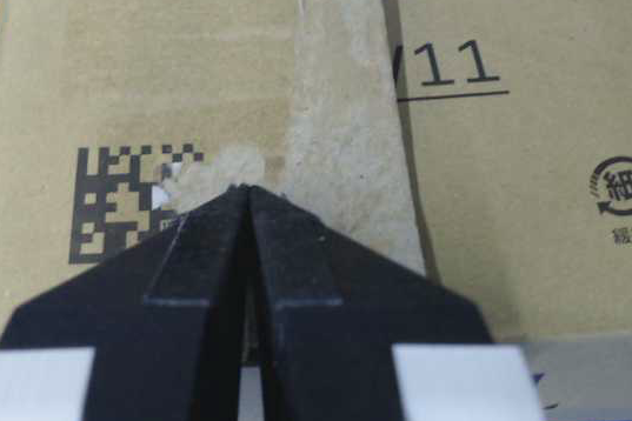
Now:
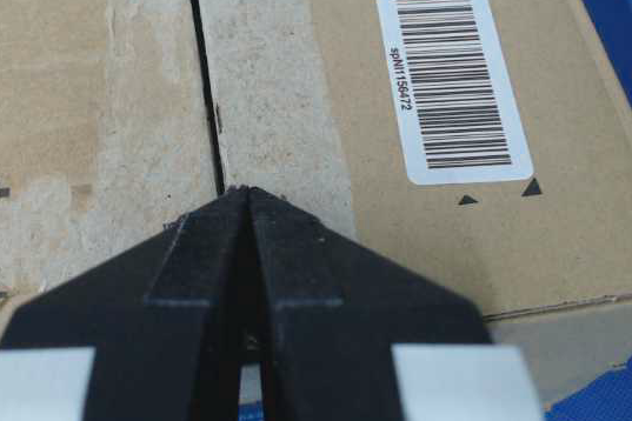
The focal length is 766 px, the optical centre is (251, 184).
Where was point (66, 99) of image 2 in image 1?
[257, 71]
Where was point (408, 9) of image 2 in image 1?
moved
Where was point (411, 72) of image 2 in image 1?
moved
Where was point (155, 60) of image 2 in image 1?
[345, 41]
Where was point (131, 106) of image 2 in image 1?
[321, 84]
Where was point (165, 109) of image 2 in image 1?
[356, 91]
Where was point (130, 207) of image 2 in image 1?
[322, 183]
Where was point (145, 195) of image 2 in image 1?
[337, 173]
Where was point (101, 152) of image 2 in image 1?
[293, 126]
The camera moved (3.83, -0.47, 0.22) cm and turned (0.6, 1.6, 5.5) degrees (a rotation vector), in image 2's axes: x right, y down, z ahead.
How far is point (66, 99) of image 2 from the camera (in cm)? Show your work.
Same point in image 1: (257, 71)
Lens distortion: small
Without the rotation = (257, 71) rotated by (-0.6, -1.6, -5.5) degrees = (225, 80)
Parallax in x = 225 − 66 = 159 px
Pixels from centre = 225 − 251 = -26 px
Depth = (focal length × move right − pixels from centre × move ahead) ÷ parallax = (766 × 3.83 − (-26) × 0.22) ÷ 159 = (2933.78 − (-5.72)) ÷ 159 = 2939.5 ÷ 159 = 18.5 cm
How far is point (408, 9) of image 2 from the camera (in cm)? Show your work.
Same point in image 1: it moved, so can't triangulate
Depth ≈ 18.9 cm
